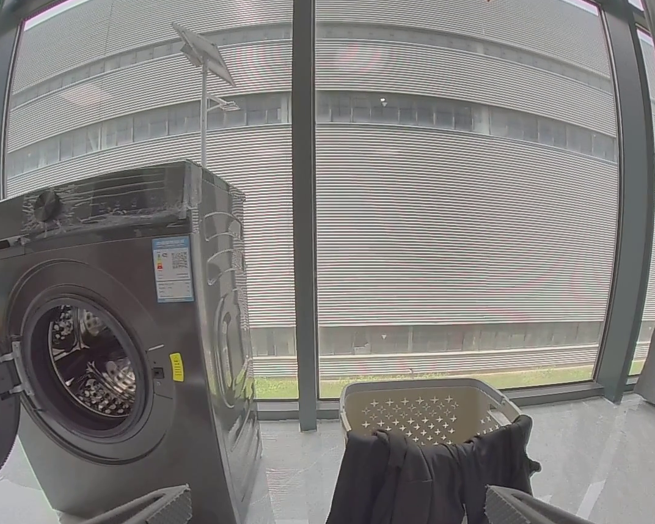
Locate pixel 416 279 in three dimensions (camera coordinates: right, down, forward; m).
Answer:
(0.340, 0.059, 1.194)

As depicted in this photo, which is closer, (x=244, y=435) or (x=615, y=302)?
(x=244, y=435)

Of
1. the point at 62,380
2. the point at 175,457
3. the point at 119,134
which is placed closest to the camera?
the point at 175,457

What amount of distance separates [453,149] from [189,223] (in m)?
1.028

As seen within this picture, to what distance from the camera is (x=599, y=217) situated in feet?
3.941

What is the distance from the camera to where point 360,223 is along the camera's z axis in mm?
1172

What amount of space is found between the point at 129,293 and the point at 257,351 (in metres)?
0.748

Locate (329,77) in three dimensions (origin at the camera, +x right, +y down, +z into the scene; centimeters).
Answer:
(0.7, -67.8, 111.7)

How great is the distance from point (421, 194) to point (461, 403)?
75.7cm

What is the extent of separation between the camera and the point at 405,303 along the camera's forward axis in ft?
3.932

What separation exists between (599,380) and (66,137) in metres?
2.717

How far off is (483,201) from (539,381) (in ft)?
2.903

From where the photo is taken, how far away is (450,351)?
122.2 cm

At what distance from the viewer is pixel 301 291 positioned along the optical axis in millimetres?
1027

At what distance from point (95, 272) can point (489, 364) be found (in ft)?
4.616

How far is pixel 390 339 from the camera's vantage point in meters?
1.210

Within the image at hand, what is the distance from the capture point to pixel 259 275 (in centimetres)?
116.1

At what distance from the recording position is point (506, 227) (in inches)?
46.86

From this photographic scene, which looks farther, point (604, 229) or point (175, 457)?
point (604, 229)

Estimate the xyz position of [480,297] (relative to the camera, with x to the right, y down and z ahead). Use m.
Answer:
(0.621, 0.127, 1.208)

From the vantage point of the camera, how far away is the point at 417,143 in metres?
1.155

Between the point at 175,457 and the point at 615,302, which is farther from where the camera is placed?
the point at 615,302

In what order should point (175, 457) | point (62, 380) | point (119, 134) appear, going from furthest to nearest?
point (119, 134) > point (62, 380) > point (175, 457)
